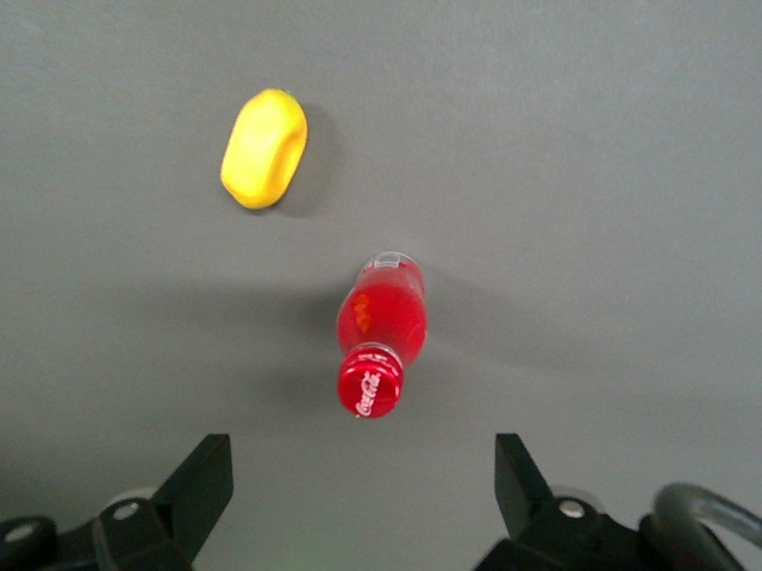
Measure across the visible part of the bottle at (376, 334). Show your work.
Physical size ≈ 4.8 cm
Edges: (337, 334), (425, 334)
Size in pixels = 425 - 337 = 88 px
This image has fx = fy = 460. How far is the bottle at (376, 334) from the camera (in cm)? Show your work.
Depth = focal length * physical size / size in pixels = 460 * 4.8 / 88 = 25.1 cm
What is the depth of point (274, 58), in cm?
32.4
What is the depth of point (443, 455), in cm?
39.7
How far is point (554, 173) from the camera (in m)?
0.34
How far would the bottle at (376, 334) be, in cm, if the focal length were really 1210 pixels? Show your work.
Depth = focal length * physical size / size in pixels = 1210 * 4.8 / 88 = 66.0 cm
